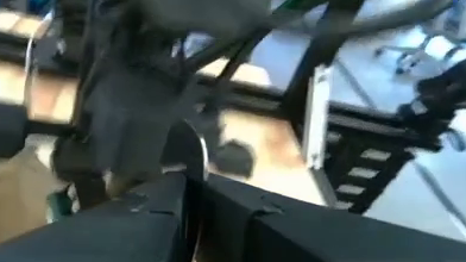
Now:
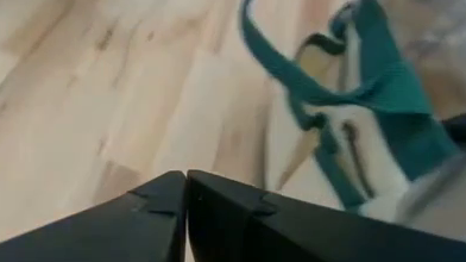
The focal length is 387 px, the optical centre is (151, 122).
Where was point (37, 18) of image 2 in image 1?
out of view
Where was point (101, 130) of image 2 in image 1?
out of view
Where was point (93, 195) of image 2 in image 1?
out of view
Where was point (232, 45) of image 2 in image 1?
out of view
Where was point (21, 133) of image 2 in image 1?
out of view
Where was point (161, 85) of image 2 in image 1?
out of view
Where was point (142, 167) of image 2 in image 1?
out of view
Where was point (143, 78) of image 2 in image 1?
out of view
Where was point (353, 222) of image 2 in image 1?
on the gripper
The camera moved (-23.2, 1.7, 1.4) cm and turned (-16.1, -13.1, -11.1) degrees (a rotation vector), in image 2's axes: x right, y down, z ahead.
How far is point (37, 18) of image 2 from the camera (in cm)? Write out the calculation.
In image 1: out of view, so can't triangulate
Estimated depth ≈ 34.6 cm
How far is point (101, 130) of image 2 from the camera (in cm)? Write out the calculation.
In image 1: out of view, so can't triangulate
Estimated depth ≈ 29.3 cm
